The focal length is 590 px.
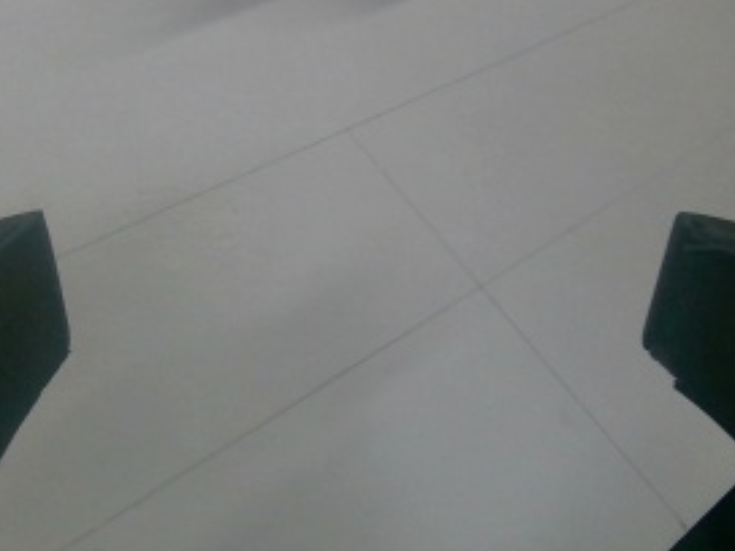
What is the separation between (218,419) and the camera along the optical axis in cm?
19.1

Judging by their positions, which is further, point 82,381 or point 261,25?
point 261,25

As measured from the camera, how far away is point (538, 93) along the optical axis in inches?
11.82

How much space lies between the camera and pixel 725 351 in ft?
0.259

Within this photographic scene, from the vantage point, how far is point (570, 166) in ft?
0.916

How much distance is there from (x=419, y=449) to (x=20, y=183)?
0.182 m

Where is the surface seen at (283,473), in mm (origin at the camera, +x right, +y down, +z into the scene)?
(-27, 64, 187)

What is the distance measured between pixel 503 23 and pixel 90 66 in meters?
0.211

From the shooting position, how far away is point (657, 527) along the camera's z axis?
204 mm

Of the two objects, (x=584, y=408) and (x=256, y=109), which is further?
(x=256, y=109)

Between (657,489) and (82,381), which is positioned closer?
(82,381)

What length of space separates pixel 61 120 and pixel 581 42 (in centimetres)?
26.5

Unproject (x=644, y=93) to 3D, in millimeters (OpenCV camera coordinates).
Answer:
(140, -93, 314)

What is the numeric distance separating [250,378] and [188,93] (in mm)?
137

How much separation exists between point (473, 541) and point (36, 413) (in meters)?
0.146

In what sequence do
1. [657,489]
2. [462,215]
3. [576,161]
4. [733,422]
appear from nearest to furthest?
[733,422] < [657,489] < [462,215] < [576,161]

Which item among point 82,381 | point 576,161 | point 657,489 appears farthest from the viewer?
point 576,161

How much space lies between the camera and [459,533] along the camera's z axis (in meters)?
0.189

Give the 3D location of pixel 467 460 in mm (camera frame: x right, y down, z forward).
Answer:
(34, 63, 202)

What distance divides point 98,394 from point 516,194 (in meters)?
0.188

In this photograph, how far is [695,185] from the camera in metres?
0.288

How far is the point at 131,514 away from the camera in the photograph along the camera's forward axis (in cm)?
17.2

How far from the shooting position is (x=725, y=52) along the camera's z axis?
34.4cm
